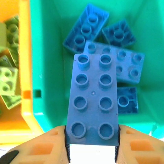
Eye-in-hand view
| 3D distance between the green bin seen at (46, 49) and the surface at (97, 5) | 4in |
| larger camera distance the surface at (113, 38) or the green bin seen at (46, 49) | the surface at (113, 38) |
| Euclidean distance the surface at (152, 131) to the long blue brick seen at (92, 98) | 4in |
